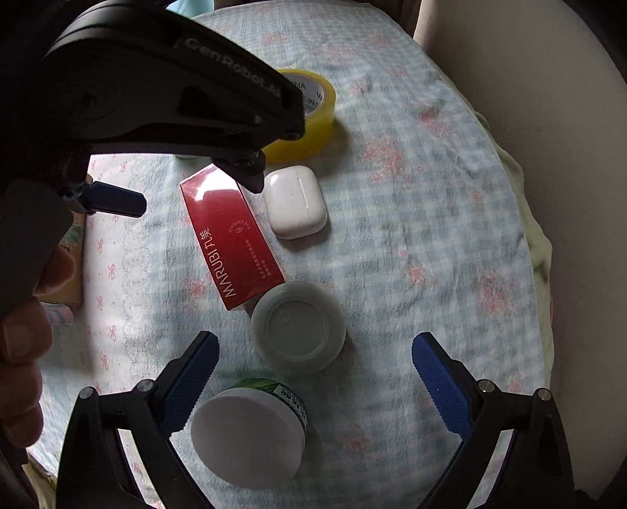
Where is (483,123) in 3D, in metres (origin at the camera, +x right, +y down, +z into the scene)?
(0.236, -0.199, 0.231)

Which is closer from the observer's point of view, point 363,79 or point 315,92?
point 315,92

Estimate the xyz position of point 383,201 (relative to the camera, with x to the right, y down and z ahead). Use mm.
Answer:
(58, -55, 195)

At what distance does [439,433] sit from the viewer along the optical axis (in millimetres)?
154

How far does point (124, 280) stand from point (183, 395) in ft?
0.563

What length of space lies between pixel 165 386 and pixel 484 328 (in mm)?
230

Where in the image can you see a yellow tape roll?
[310,118]

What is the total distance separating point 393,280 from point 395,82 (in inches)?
9.88

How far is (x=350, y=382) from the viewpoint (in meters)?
0.167

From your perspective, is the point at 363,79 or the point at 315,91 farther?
the point at 363,79

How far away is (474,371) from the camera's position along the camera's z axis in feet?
0.536

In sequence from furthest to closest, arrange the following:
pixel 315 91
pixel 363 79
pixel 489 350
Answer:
pixel 363 79 → pixel 315 91 → pixel 489 350

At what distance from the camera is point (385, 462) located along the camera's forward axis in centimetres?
15.0

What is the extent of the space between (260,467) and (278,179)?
0.198 m

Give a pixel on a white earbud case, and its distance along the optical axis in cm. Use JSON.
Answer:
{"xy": [296, 200], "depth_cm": 18.2}

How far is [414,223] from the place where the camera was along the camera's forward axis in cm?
19.1

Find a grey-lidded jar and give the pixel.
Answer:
(298,327)

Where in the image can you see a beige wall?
(549, 98)

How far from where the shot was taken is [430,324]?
175mm

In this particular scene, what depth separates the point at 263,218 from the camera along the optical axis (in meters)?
0.191

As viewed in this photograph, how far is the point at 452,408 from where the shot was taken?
0.068 m

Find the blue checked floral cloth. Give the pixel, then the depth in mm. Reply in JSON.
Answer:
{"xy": [423, 243], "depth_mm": 188}

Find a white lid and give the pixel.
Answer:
(249,431)
